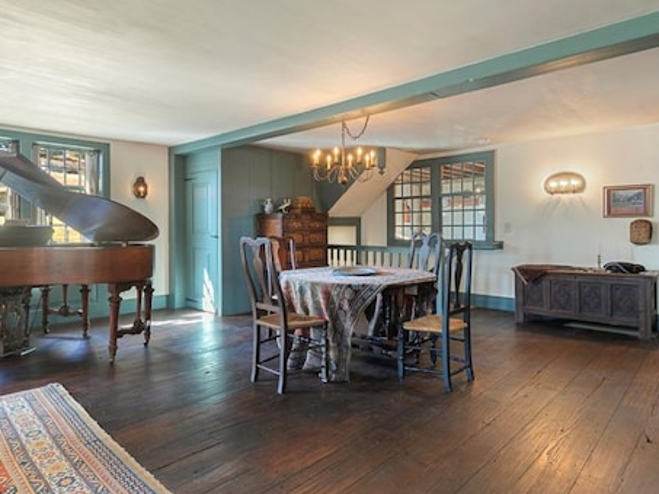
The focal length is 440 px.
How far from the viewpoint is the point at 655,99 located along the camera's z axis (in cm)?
419

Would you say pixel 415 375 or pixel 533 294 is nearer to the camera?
pixel 415 375

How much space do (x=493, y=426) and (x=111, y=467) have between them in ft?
6.98

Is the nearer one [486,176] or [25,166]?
[25,166]

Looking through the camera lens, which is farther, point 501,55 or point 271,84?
point 271,84

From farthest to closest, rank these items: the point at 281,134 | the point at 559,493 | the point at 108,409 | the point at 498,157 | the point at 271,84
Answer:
the point at 498,157 > the point at 281,134 > the point at 271,84 > the point at 108,409 > the point at 559,493

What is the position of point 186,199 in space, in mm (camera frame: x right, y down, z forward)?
(-2134, -712, 6491)

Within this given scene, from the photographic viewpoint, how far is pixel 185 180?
6.50 metres

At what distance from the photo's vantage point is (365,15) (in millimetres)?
2393

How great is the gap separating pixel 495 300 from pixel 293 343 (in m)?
3.92

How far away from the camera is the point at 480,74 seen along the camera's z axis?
10.1 feet

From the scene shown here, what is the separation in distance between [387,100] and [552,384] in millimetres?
2549

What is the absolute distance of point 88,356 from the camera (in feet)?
13.3

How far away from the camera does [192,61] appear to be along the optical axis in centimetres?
302

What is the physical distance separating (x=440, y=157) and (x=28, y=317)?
232 inches

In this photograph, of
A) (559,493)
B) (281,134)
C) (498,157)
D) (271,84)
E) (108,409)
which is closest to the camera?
(559,493)

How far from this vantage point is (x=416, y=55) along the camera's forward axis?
2971 millimetres

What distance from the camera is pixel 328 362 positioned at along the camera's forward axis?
136 inches

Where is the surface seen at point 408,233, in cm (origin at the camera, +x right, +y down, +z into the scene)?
(132, -25, 765)

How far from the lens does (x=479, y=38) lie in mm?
2715

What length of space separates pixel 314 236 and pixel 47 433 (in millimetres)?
4452

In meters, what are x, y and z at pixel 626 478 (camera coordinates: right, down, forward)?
(1.39, 1.09, 2.22)

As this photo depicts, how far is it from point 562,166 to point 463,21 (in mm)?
4192
